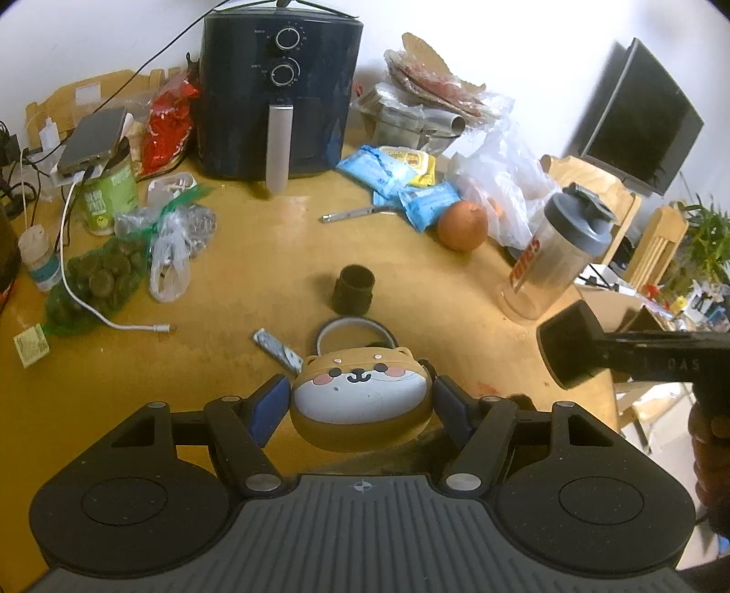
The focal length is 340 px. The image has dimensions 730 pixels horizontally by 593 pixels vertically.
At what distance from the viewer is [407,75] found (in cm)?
48.4

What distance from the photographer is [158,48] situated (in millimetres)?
507

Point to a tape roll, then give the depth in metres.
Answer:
(351,331), 0.373 metres

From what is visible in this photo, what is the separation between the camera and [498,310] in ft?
1.467

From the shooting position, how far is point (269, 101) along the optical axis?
0.409 m

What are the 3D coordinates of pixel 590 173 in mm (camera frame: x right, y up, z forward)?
(540, 309, 622)

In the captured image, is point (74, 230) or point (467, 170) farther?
point (467, 170)

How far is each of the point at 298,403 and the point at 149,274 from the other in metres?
0.329

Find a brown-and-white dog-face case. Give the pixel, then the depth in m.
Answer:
(361, 388), 0.135 m

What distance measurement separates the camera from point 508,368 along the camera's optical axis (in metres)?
0.386

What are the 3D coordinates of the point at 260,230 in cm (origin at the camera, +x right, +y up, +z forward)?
(-14.0, 10.4, 45.2)

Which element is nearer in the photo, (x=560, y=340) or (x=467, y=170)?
(x=560, y=340)

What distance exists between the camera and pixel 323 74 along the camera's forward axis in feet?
1.343

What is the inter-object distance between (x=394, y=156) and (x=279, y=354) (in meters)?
0.438

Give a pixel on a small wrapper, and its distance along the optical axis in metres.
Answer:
(276, 349), 0.329 metres

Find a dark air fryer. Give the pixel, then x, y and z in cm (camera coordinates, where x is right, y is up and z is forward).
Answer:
[278,91], at (-11.6, 29.9, 40.0)

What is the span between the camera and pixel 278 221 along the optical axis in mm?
469

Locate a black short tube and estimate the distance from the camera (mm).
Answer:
[354,292], 354 mm

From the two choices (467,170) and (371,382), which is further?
(467,170)

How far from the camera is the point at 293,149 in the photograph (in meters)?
0.489

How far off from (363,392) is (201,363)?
239 mm

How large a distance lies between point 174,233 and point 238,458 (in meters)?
0.389

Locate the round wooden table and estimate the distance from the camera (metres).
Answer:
(256, 274), 0.398 metres
